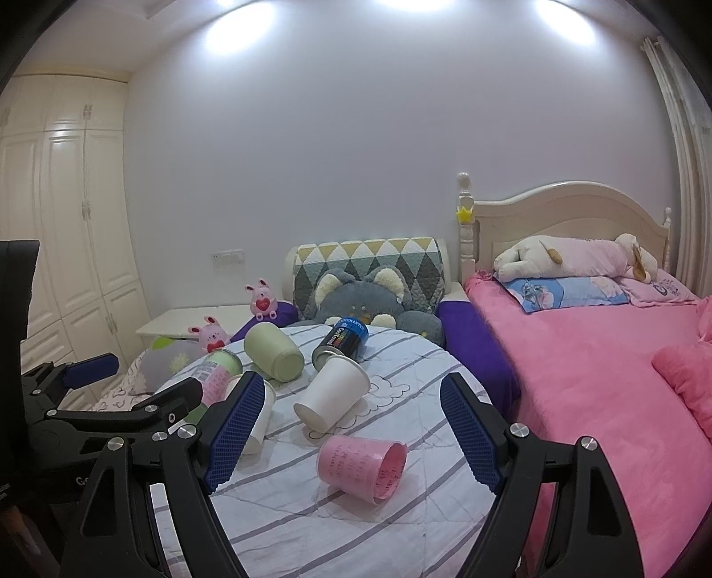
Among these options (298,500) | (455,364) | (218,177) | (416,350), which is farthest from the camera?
(218,177)

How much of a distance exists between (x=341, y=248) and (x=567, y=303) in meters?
1.020

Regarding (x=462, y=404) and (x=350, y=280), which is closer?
(x=462, y=404)

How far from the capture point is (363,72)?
96.4 cm

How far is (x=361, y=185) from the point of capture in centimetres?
120.1

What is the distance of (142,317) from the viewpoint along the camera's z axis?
1.676m

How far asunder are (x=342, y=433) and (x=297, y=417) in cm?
7.3

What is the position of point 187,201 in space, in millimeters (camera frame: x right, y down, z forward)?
(-989, -625, 1360)

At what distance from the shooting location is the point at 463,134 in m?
1.020

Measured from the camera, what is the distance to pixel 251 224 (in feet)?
4.463

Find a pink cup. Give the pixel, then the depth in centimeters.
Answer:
(363, 467), 20.7 centimeters

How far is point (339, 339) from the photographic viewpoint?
1.404ft

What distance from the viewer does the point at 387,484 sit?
0.233m

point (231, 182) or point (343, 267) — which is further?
point (231, 182)

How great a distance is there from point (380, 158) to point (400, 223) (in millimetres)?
323

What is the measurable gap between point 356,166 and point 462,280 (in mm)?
736

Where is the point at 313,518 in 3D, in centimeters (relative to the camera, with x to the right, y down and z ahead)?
(-3.7, 20.3, 20.2)

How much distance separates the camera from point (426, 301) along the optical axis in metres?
1.105

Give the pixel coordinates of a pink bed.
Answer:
(600, 377)
